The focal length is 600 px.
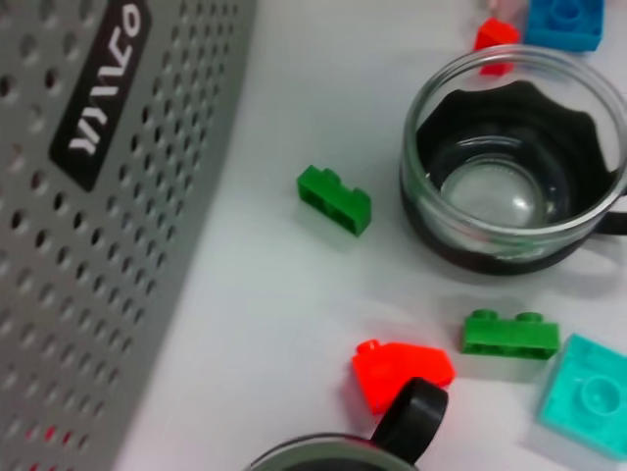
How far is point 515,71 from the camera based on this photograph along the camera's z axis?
22.3cm

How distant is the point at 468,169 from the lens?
24.5 centimetres

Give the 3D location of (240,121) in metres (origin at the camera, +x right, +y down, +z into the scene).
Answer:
(-0.030, -0.054, 0.272)

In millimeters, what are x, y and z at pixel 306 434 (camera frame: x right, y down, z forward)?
(0, 70, 215)

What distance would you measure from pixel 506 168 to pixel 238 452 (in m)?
0.15

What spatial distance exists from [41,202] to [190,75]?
86 millimetres

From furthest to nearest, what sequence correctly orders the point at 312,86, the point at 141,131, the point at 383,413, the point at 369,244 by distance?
the point at 312,86
the point at 369,244
the point at 383,413
the point at 141,131

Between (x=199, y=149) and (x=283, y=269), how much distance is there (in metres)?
0.06

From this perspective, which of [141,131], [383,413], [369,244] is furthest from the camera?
[369,244]

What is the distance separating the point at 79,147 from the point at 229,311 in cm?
10.4

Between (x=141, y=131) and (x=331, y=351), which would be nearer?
(x=141, y=131)

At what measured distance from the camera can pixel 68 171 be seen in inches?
5.79

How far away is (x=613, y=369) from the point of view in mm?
205

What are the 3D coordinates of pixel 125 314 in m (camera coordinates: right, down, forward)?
(-0.057, 0.024, 0.189)

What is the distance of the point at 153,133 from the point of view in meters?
0.19

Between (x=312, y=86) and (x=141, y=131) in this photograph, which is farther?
(x=312, y=86)

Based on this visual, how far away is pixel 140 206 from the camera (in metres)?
0.19

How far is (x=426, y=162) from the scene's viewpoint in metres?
0.23

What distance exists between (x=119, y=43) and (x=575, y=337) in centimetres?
17.4

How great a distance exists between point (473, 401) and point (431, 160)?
92mm

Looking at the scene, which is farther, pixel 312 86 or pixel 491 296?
pixel 312 86

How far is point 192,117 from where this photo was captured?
214mm

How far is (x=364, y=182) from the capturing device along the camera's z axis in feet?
0.83
